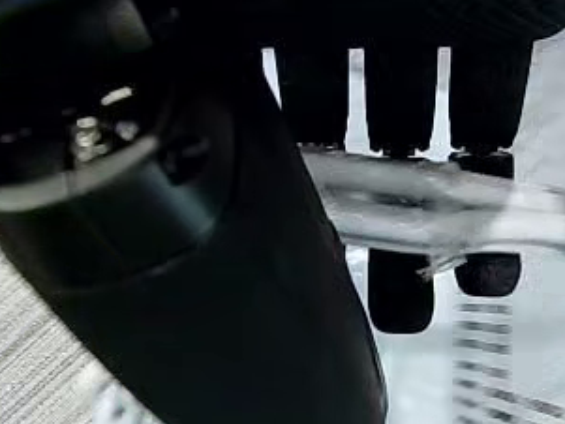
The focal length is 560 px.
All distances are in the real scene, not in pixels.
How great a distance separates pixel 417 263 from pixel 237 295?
6.1 cm

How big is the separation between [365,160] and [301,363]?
4.3 centimetres

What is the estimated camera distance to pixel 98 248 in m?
0.061

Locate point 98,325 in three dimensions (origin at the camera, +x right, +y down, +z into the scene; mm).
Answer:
(-21, 13, 68)

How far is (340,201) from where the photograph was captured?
10.4 centimetres

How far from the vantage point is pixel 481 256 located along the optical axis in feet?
0.371

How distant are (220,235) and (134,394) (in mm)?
29

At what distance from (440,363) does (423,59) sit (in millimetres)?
401

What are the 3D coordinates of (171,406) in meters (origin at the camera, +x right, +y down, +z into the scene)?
(-0.014, 0.025, 0.076)

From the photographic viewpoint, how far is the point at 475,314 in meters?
0.448

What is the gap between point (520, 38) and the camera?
7.8 cm

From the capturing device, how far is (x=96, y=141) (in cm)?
6.0

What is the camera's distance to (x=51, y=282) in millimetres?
65

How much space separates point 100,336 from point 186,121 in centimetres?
2.8

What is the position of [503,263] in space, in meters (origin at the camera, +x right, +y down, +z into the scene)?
(0.048, 0.011, 0.117)

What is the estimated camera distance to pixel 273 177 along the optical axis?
0.066 meters

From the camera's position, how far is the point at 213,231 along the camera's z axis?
6.2 cm

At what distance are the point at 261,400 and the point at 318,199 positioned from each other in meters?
0.028
